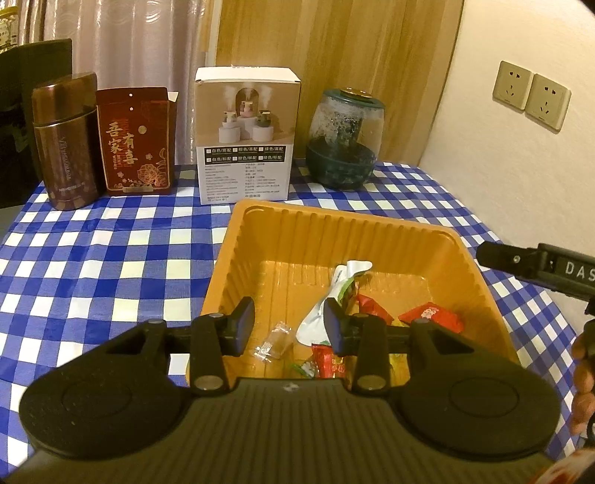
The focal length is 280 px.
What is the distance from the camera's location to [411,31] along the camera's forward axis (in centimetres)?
41.3

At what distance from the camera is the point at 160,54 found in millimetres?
938

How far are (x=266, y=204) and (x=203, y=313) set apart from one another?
149 millimetres

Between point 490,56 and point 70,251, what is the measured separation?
80.6 centimetres

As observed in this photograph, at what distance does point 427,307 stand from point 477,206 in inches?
14.71

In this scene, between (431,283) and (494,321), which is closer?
(494,321)

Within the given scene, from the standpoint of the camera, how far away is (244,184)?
1.285 feet

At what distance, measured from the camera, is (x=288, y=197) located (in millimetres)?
435

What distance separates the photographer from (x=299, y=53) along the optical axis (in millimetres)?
406

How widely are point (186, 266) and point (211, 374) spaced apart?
25.3 centimetres

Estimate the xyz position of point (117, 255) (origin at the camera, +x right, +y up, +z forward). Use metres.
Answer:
(-0.206, -0.024, 0.285)

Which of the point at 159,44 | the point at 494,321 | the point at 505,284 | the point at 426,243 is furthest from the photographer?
the point at 159,44

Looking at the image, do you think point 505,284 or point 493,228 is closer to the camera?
point 505,284

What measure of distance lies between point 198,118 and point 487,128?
544 millimetres

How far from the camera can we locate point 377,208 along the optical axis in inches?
17.74

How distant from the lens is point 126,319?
22.7 centimetres

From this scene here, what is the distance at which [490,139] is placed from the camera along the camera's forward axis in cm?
43.6

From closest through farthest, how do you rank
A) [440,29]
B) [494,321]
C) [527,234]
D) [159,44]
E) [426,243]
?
[494,321] < [426,243] < [527,234] < [440,29] < [159,44]

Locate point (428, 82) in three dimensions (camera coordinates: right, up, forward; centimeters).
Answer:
(31.3, 34.6, 50.1)

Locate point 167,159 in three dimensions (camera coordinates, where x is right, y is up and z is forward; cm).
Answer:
(-17.8, 10.9, 36.3)

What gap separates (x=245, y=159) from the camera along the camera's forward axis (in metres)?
0.366

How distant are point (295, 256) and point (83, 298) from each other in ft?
0.810

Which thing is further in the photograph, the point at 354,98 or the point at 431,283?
the point at 354,98
